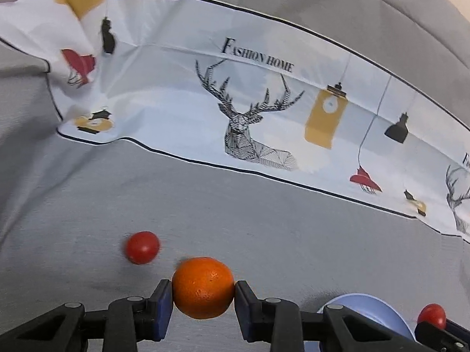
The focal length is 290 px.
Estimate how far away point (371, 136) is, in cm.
48.6
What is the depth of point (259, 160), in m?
0.427
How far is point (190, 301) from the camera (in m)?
0.143
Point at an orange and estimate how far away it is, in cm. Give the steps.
Position in the image: (203, 288)
Endpoints: (203, 256), (203, 319)
Apparent span = 319 - 256 = 63 px
Real span: about 3.4 cm
Distance from the camera = focal length * real span / apparent span = 290 * 3.4 / 63 = 15.7 cm
